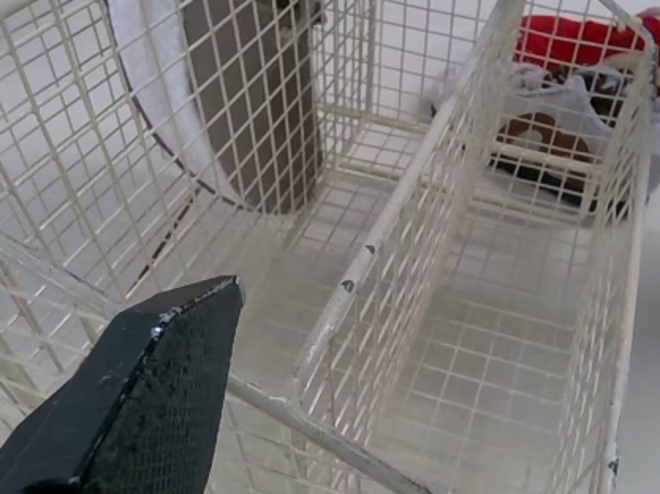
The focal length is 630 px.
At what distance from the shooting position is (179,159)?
0.771 feet

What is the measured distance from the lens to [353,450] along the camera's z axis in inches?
4.27

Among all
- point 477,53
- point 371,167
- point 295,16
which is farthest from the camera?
point 371,167

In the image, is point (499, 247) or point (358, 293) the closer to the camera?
point (358, 293)

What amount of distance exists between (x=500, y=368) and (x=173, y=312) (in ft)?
0.733

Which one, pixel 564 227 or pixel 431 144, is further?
pixel 564 227

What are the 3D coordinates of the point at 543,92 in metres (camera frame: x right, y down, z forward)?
(0.121, -0.088, 0.344)

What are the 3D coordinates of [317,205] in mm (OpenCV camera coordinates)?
(-6, -23, 348)

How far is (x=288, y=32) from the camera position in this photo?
0.860 ft

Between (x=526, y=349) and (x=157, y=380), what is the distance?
239mm

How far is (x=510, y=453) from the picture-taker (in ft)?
0.799

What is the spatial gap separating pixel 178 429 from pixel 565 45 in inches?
15.61

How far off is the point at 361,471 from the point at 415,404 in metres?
0.160

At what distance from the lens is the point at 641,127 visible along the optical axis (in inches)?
9.81

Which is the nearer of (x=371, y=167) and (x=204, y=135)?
(x=204, y=135)

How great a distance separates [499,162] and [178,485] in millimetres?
328

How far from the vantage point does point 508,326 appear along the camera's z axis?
0.290 m

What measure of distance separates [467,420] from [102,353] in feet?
0.694

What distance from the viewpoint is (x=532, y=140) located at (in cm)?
34.9

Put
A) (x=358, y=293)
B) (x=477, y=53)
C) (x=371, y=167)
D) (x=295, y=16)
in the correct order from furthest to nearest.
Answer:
(x=371, y=167), (x=295, y=16), (x=477, y=53), (x=358, y=293)

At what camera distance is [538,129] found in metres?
0.346

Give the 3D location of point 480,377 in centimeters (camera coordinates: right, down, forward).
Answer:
(6.7, 5.8, 27.1)

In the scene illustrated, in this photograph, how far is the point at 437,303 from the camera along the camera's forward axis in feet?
0.985
